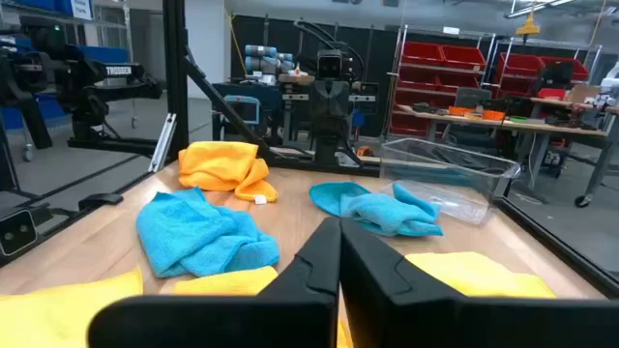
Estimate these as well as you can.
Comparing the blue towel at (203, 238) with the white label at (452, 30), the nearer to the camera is the blue towel.
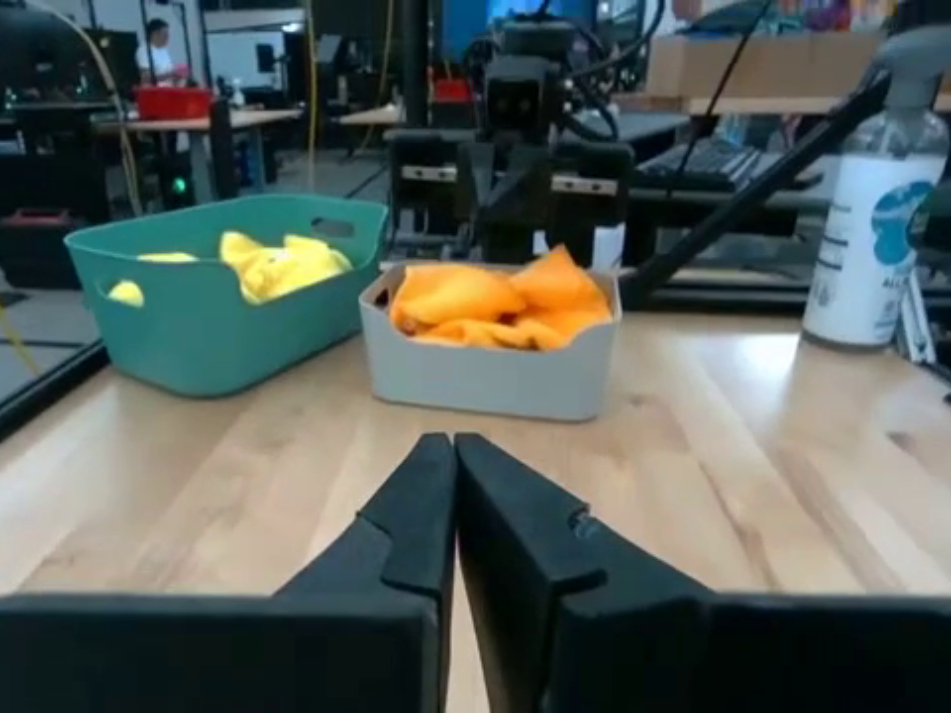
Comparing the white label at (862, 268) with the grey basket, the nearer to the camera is the grey basket.
